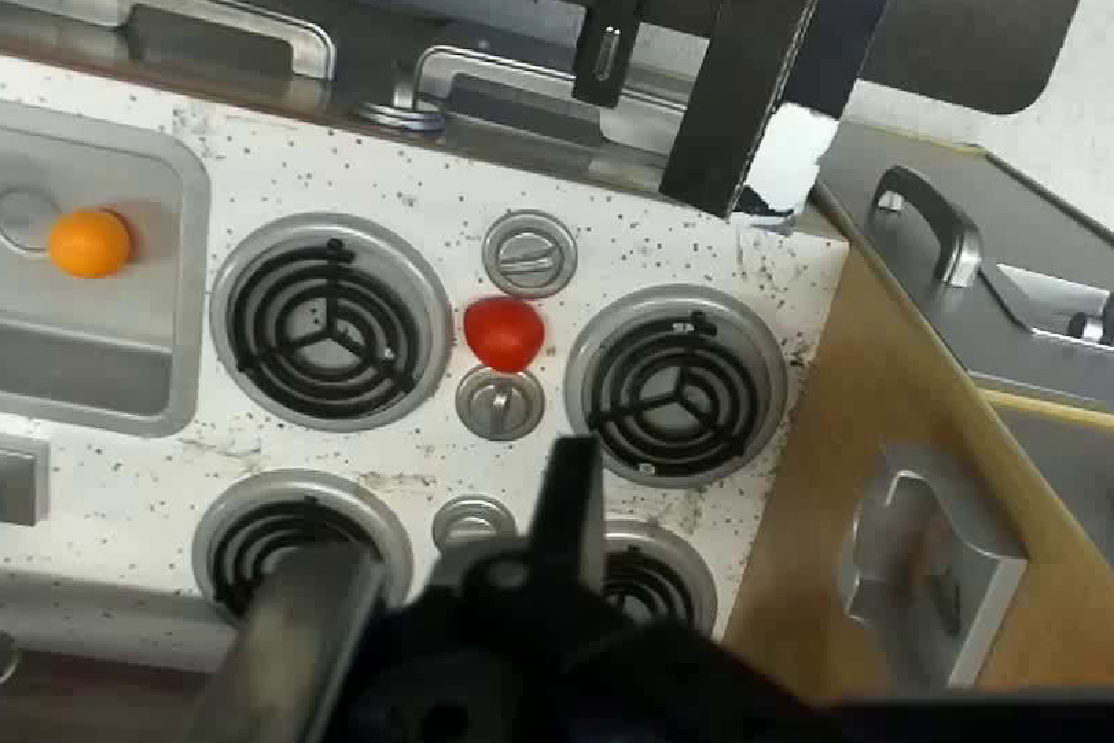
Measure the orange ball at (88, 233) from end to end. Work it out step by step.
True size ≈ 4.0 cm
Endpoints: (88, 209), (88, 278)
Apparent size = 278 - 209 = 69 px
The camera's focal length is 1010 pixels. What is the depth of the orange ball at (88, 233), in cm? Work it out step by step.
Depth = focal length * true size / apparent size = 1010 * 4.0 / 69 = 58.6 cm
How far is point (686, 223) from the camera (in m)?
0.562
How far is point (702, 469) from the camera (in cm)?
62.1
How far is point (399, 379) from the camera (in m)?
0.577
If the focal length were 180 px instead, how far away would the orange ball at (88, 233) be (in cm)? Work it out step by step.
Depth = focal length * true size / apparent size = 180 * 4.0 / 69 = 10.4 cm
